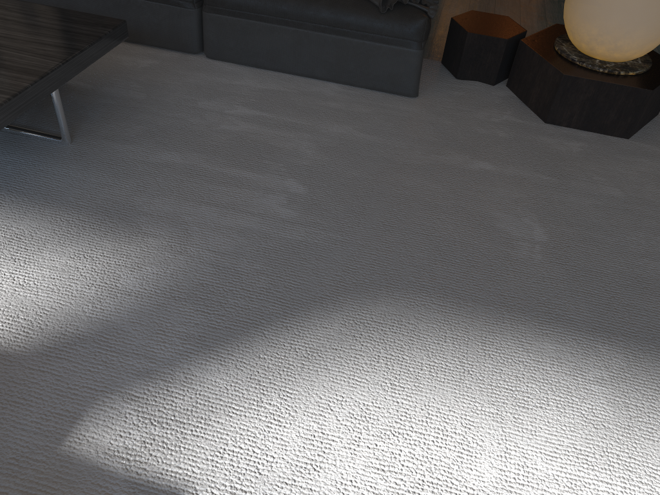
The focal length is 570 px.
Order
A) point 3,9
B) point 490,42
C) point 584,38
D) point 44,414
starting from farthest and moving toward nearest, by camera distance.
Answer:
point 490,42 > point 584,38 > point 3,9 > point 44,414

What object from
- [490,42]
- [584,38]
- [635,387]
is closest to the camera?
[635,387]

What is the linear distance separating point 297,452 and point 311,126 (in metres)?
1.42

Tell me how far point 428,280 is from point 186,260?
73 cm

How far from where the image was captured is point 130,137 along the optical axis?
2.16 meters

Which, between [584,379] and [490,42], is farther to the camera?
[490,42]

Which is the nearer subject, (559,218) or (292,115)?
(559,218)

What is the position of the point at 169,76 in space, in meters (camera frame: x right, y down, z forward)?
(-0.72, -0.77, 2.57)

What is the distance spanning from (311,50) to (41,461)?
6.50 ft

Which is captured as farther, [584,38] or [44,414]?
[584,38]

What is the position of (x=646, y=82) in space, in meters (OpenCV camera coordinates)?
(1.32, -0.69, 2.39)

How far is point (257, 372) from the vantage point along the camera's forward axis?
56.3 inches

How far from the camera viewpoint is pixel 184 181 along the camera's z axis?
1.99 meters

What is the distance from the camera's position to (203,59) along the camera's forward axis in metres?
2.72

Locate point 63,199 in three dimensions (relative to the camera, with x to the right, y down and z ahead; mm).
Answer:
(-868, -156, 1861)

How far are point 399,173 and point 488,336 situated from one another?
0.79 metres

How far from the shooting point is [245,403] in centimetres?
136

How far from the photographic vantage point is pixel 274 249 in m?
1.77

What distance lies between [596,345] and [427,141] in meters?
1.08

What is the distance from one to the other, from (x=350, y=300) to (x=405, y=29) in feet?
4.46

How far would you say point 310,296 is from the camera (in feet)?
5.37

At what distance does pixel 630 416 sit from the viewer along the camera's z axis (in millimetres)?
1424

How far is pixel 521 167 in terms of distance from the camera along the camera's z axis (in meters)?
2.24
